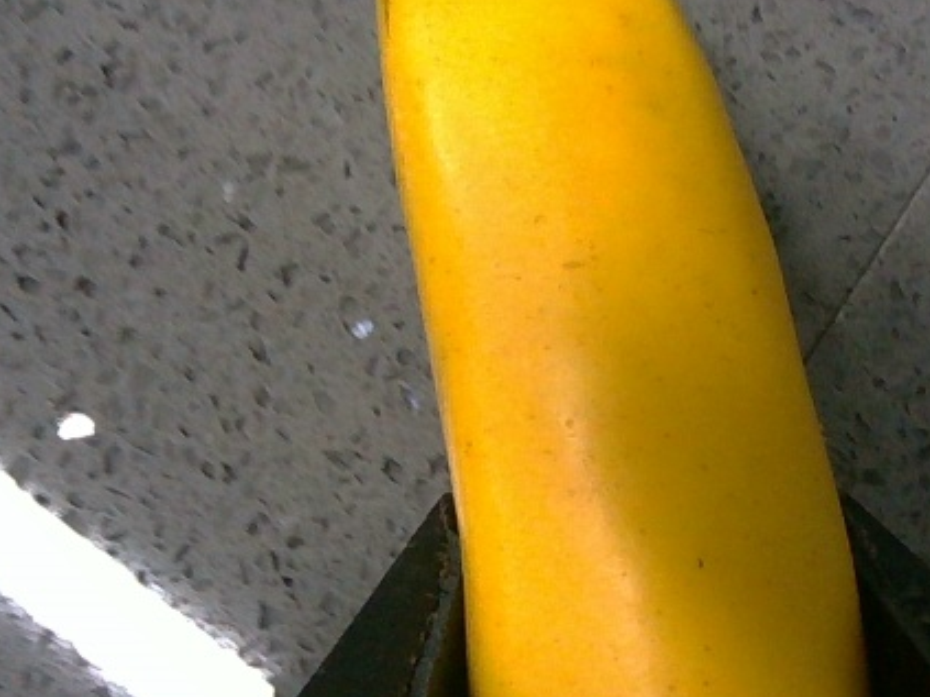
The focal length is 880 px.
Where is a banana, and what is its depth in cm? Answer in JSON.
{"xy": [662, 623], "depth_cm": 6.8}
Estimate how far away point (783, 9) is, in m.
0.129
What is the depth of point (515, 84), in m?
0.079
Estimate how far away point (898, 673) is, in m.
0.074
